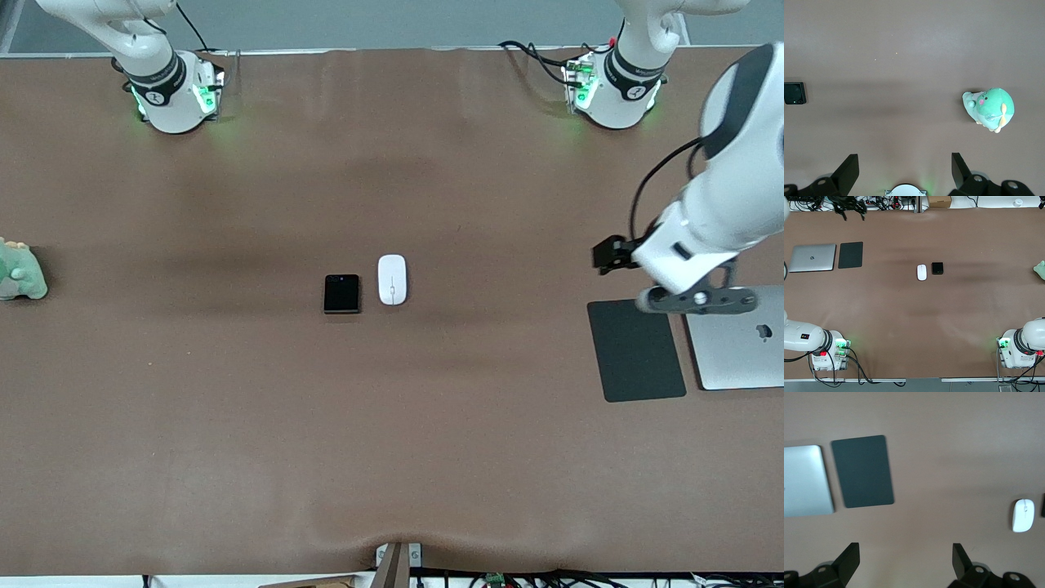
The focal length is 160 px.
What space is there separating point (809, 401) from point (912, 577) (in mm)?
641

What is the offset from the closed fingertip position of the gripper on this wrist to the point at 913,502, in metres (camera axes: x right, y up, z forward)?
(0.004, 0.027, 0.336)

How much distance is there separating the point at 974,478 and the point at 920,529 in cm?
23.7

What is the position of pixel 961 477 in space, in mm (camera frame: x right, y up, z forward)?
(139, 43, 480)

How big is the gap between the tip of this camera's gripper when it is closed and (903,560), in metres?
0.43

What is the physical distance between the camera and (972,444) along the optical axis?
45.4 centimetres

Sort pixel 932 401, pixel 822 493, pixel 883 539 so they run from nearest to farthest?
pixel 932 401, pixel 822 493, pixel 883 539

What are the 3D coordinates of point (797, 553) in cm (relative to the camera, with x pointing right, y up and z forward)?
(-41.6, -21.8, 55.0)

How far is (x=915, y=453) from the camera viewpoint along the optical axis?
461 mm

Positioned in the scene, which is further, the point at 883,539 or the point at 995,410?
the point at 883,539

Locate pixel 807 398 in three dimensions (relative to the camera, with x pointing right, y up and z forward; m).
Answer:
(-0.292, 0.251, 0.422)

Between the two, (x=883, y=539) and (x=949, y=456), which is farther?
(x=883, y=539)

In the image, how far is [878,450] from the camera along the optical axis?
0.46m

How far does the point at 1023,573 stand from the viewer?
1.876 feet

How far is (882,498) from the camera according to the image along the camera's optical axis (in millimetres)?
496

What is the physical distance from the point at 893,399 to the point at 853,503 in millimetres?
326

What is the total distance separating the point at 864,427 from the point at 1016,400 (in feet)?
1.38

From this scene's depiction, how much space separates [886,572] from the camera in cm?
57.1

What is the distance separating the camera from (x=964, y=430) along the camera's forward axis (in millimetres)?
445

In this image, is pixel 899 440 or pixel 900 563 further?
pixel 900 563

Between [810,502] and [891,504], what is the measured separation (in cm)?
25.5

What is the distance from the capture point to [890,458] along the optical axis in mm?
464

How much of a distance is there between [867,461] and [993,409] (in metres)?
0.38

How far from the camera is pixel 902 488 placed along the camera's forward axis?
19.24 inches

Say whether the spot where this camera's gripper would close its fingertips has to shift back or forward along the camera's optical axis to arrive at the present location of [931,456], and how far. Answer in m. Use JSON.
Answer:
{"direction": "forward", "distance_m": 0.299}

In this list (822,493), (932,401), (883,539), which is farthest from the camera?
(883,539)

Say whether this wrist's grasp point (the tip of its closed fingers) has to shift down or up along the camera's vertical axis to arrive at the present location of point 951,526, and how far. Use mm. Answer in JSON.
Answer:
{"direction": "down", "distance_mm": 53}
